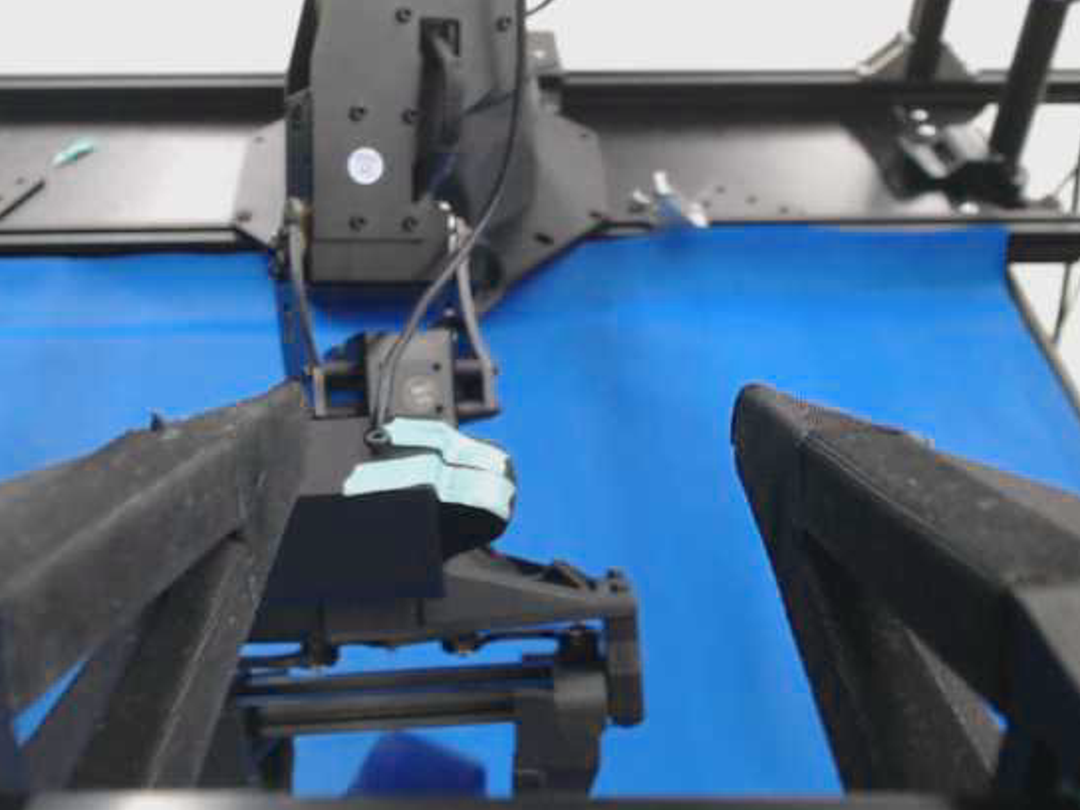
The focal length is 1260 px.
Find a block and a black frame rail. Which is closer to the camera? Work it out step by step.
Block: pixel (413, 773), depth ≈ 46.6 cm
Black frame rail: pixel (88, 98), depth ≈ 80.3 cm
Depths: 46.6 < 80.3
Closer to the camera: block
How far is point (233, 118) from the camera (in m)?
0.804
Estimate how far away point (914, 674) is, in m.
0.124
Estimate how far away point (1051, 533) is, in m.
0.098
